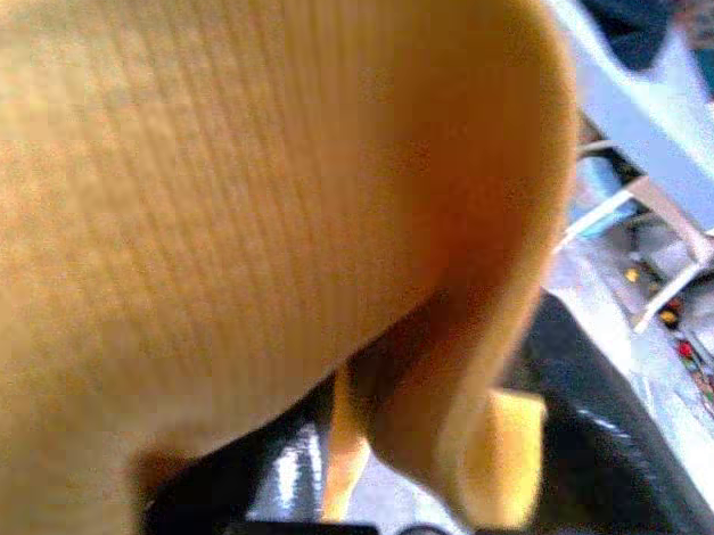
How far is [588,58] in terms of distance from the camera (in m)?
0.402

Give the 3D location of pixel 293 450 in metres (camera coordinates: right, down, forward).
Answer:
(-0.008, 0.023, 0.058)

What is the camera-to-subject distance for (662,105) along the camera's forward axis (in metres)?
0.469

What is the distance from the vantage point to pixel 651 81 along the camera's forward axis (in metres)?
0.484

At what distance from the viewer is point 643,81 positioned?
46.5cm

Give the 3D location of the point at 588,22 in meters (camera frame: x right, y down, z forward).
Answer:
(0.219, -0.232, 0.432)

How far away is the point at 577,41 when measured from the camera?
394 millimetres

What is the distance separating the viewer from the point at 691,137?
48.7cm

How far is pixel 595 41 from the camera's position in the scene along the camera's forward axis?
0.417m

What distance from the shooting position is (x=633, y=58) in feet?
1.412

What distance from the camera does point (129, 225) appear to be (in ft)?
0.179

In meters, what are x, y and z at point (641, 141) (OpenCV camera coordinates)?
(0.278, -0.123, 0.448)
